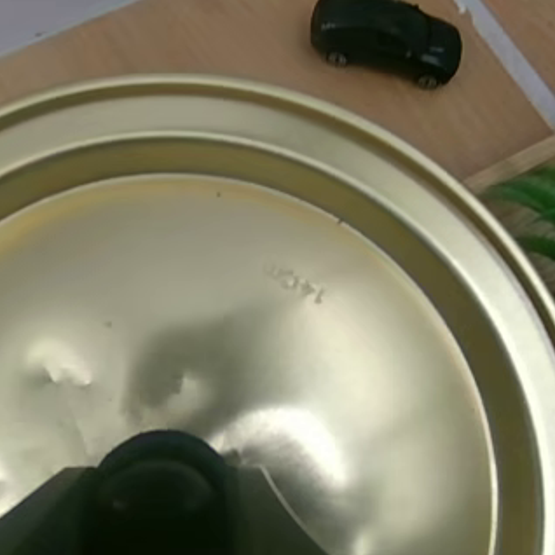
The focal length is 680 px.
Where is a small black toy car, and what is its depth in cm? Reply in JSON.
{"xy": [369, 28], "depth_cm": 28.8}
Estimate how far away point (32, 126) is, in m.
0.15
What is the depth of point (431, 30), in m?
0.29
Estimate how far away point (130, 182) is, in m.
0.16
